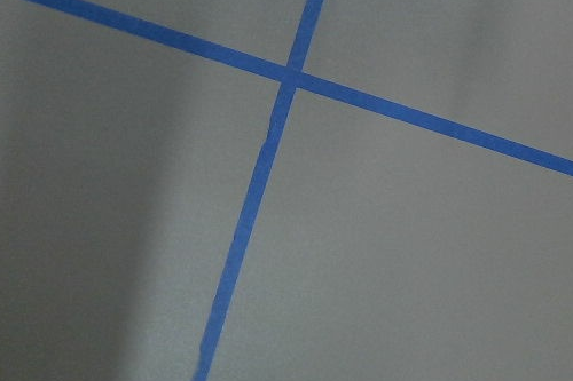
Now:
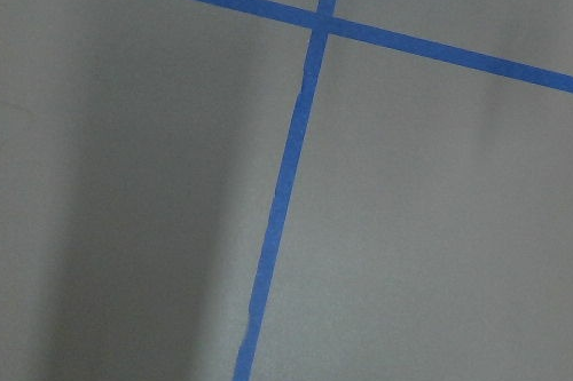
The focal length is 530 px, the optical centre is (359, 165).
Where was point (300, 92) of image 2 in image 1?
[265, 141]
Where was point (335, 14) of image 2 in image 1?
[304, 69]
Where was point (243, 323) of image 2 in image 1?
[194, 361]
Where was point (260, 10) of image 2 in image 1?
[232, 60]
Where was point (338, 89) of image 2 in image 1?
[302, 141]
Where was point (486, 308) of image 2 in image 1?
[426, 351]
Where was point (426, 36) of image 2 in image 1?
[388, 96]
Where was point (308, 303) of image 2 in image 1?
[259, 343]
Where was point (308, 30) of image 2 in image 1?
[277, 83]
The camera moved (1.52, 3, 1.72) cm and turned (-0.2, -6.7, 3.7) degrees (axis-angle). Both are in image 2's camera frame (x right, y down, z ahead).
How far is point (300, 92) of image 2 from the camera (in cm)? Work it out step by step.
In image 1: (265, 141)
Lens distortion: small
With the camera's turn undone = (265, 141) rotated by (0.2, 6.7, -3.7) degrees = (326, 144)
Disparity in y = 144 - 92 = 52 px
Pixels from centre = 144 - 165 = -21 px
Depth = (focal length × move down - pixels from centre × move ahead) / disparity = (530 × 3 - (-21) × 1.72) / 52 = (1590 - (-36.12)) / 52 = 1626.12 / 52 = 31.3 cm
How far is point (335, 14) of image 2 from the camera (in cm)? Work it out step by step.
In image 1: (304, 69)
Lens distortion: small
With the camera's turn undone = (304, 69) rotated by (0.2, 6.7, -3.7) degrees = (360, 69)
Disparity in y = 69 - 14 = 55 px
Pixels from centre = 69 - 165 = -96 px
Depth = (focal length × move down - pixels from centre × move ahead) / disparity = (530 × 3 - (-96) × 1.72) / 55 = (1590 - (-165.12)) / 55 = 1755.12 / 55 = 31.9 cm
